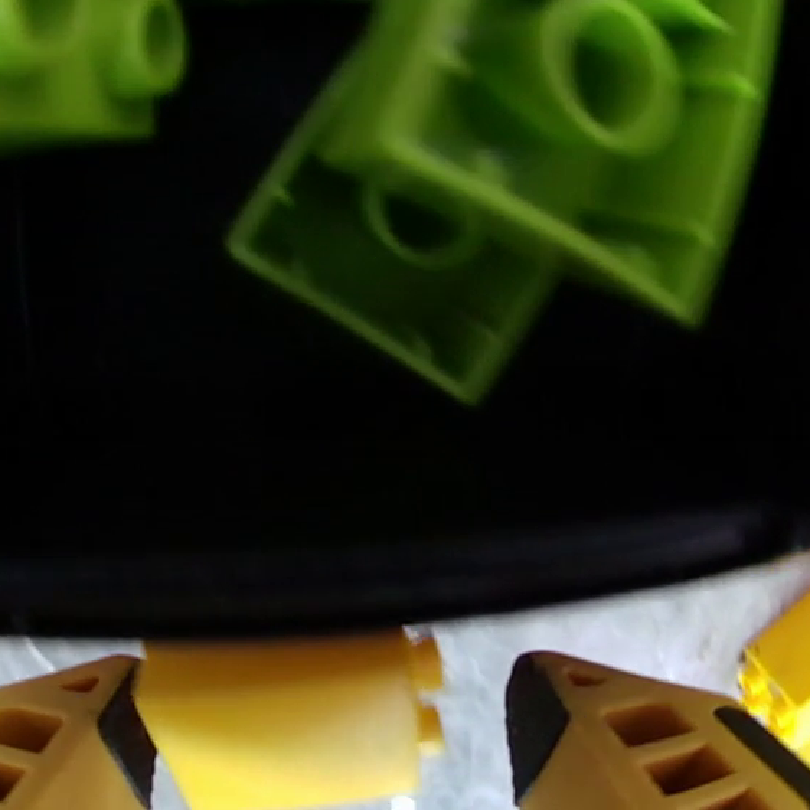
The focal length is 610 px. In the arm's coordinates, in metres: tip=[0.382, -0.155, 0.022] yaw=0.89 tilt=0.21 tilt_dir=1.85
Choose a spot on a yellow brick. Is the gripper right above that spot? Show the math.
Yellow brick: pixel (267, 719)
Going straight down, the gripper lands at: (350, 683)
Error right in the image ~ -0.014 m
Error up in the image ~ 0.009 m, ignoring height (the point only appears below the landing spot because of the viewpoint)
Image right, in the arm's axes = (cos(yaw), sin(yaw)) = (cos(0.89), sin(0.89)) = (0.629, 0.777)
Image up, in the arm's axes = (-sin(yaw), cos(yaw)) = (-0.777, 0.629)
Move = error right * image right + error up * image up = -0.014 * (0.629, 0.777) + 0.009 * (-0.777, 0.629) = (-0.016, -0.005) m
Goal = tip + move = (0.382, -0.155) + (-0.016, -0.005) = (0.366, -0.160) m
Length of the move = sqrt((-0.016)**2 + (-0.005)**2) = 0.017 m
Lined up (within 0.02 m)? 0.017 < 0.02, so yes
